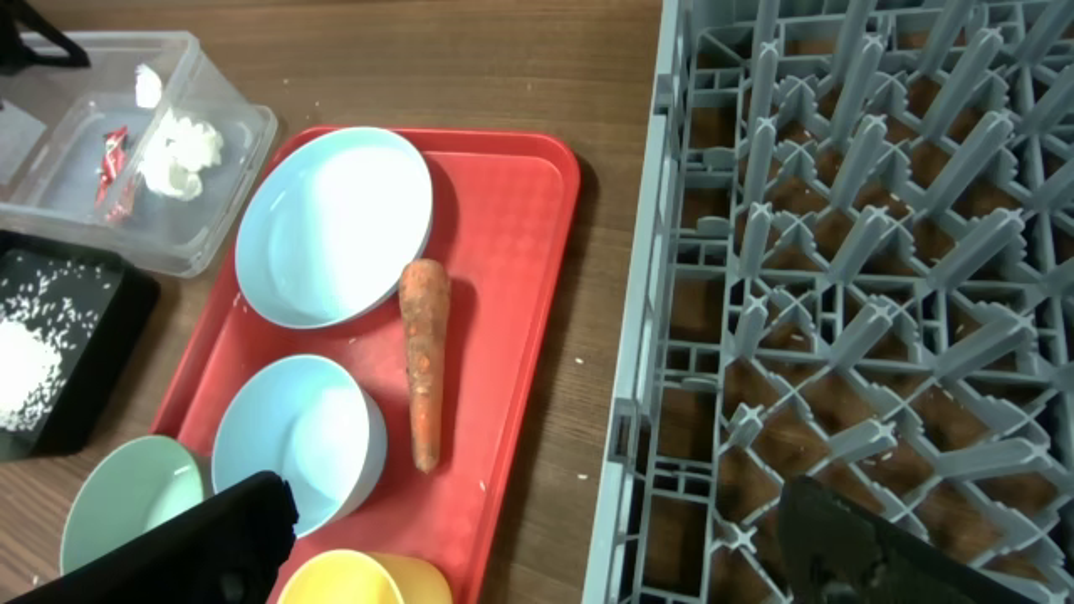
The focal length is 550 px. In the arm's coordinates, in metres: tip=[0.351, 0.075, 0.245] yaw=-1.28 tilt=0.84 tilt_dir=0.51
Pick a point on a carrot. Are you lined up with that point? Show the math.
Carrot: at (423, 282)
Spot straight below the gripper: (619, 513)
Gap right in the picture ≈ -0.132 m
Gap up in the picture ≈ 0.150 m
Picture right, in the arm's axes = (cos(yaw), sin(yaw)) = (cos(-1.28), sin(-1.28)) = (0.287, -0.958)
Picture up, in the arm's axes = (-sin(yaw), cos(yaw)) = (0.958, 0.287)
Move = gap right × picture right + gap up × picture up = -0.132 × (0.287, -0.958) + 0.150 × (0.958, 0.287) = (0.106, 0.170) m
New position = tip + move = (0.351, 0.075) + (0.106, 0.170) = (0.457, 0.245) m
Length of the move = √(0.106² + 0.170²) = 0.200 m
Lined up (within 0.02 m)? 0.200 ≥ 0.02, so no
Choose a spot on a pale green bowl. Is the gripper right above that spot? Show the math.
Pale green bowl: at (143, 487)
Spot straight below the gripper: (619, 513)
Gap right in the picture ≈ -0.363 m
Gap up in the picture ≈ 0.018 m
Picture right, in the arm's axes = (cos(yaw), sin(yaw)) = (cos(-1.28), sin(-1.28)) = (0.287, -0.958)
Picture up, in the arm's axes = (-sin(yaw), cos(yaw)) = (0.958, 0.287)
Move = gap right × picture right + gap up × picture up = -0.363 × (0.287, -0.958) + 0.018 × (0.958, 0.287) = (-0.087, 0.353) m
New position = tip + move = (0.351, 0.075) + (-0.087, 0.353) = (0.264, 0.428) m
Length of the move = √((-0.087)² + 0.353²) = 0.364 m
Lined up (within 0.02 m)? 0.364 ≥ 0.02, so no
